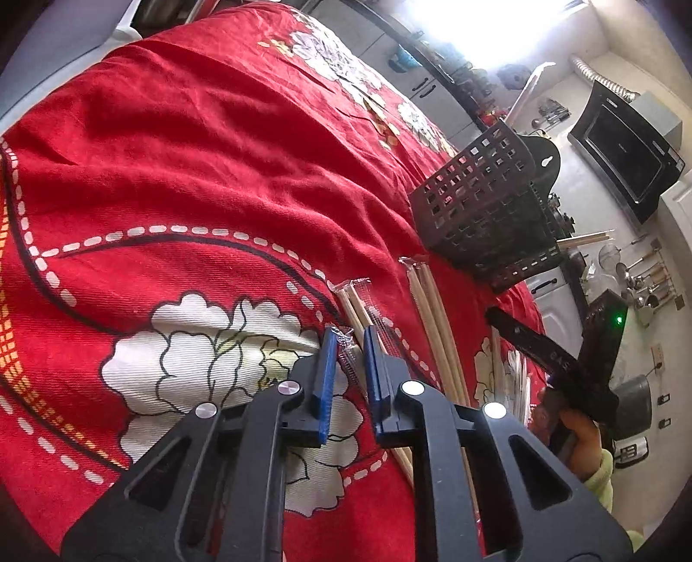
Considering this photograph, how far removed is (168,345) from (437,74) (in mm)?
1689

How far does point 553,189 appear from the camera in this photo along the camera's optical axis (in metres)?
1.329

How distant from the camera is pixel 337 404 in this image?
0.101 metres

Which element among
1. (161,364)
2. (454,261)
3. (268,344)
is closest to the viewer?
(161,364)

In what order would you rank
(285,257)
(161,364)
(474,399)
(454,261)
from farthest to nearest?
(454,261), (474,399), (285,257), (161,364)

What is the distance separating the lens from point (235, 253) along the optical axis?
0.320 ft

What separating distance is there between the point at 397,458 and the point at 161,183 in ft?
0.520

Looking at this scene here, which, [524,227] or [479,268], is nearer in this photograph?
[524,227]

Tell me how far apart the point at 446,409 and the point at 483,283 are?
25.1 cm

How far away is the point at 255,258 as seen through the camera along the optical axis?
0.340 ft

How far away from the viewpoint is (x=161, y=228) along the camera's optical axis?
3.14 inches

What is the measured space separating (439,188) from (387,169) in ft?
0.162

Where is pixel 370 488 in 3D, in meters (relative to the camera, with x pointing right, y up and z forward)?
(0.011, -0.091, 0.087)

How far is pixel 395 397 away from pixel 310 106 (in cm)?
21.5

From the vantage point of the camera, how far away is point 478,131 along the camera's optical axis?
1349mm

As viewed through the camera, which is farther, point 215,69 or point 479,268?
point 479,268

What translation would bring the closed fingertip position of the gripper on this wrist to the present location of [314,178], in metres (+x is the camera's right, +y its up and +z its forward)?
(-0.018, 0.091, 0.016)

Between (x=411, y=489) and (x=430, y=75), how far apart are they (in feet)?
5.537

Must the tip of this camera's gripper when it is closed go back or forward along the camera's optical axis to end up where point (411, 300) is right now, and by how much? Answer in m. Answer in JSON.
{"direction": "forward", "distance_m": 0.034}

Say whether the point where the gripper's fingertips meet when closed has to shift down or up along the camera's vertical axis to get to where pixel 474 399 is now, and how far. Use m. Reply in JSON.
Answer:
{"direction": "down", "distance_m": 0.059}

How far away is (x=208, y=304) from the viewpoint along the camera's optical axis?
82 mm

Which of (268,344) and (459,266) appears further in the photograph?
(459,266)

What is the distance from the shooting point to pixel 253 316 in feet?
0.306

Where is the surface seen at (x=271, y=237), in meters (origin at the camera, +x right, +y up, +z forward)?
(-0.033, 0.017, 0.114)

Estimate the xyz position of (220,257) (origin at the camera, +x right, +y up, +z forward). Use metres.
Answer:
(-0.047, 0.007, 0.092)

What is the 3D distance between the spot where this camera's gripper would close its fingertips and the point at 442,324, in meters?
0.084

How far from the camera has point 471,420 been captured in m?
0.066
